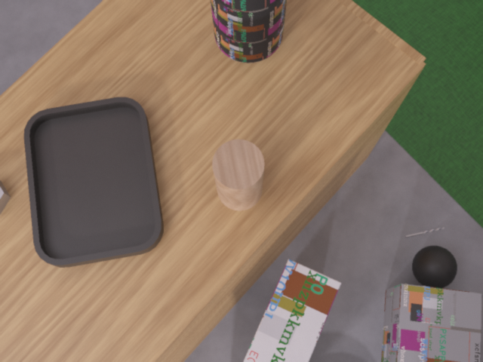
Can you tell how far the tray at (92,182) is from the camera in cm?
The distance between the lens and the tray at (92,182) is 56.4 cm.
Now find how far the ball at (434,267) is from the tray at (92,182). Answer in cm.
The distance from the tray at (92,182) to the ball at (434,267) is 45.4 cm.
Tell me the distance from the viewpoint to the cylinder at (238,174). Answer in cm.
The range from the camera to the cylinder at (238,174) is 48.6 cm.
Tell me the distance between the camera and the ball at (434,267). Answer in cm.
The distance between the lens and the ball at (434,267) is 79.2 cm.
Are the camera and the surface at (331,186) more than 100 cm apart? Reply YES or NO.
NO
